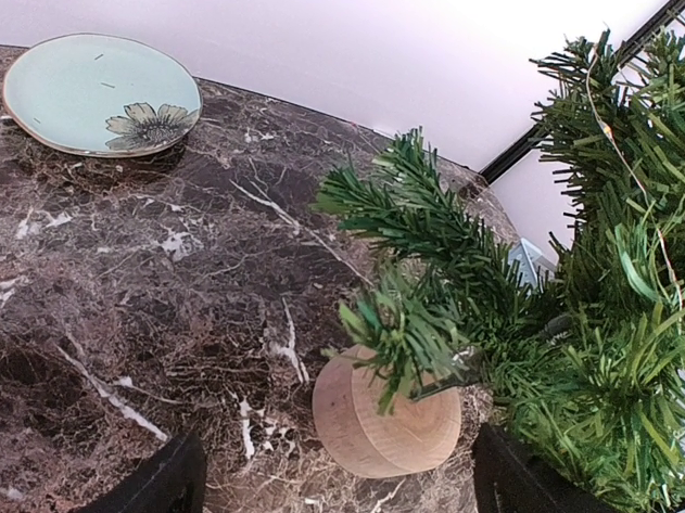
Q1. How far into the scene is pixel (295,56), counting from the camera in cm? Tell me briefly.
A1. Roughly 45.5 centimetres.

Q2. How far into the scene is pixel (328,354), counting from the camera in cm? Tell me briefly.
A2. Roughly 29.1 centimetres.

Q3. How far into the scene is pixel (345,205), counting from the camera in cm? Tell me briefly.
A3. Roughly 18.3 centimetres.

Q4. How far into the scene is pixel (427,402), counting from the camera in cm? Tell me briefly.
A4. Roughly 25.4 centimetres.

Q5. How far into the scene is pixel (179,397), counting from the camera in cm? Tell me briefly.
A5. Roughly 20.3 centimetres.

Q6. How far into the scene is pixel (103,11), counting from the camera in cm? Tell me briefly.
A6. Roughly 29.2 centimetres.

Q7. I want to know how far pixel (418,113) is from the camera. Give it in cm. Answer in a sentence.
A7. It's about 62.9 centimetres away.

Q8. I need the actual distance from pixel (427,402) to pixel (295,56), not the on-screen one. Give it in cm. Tell me briefly.
A8. Estimated: 44.6 centimetres.

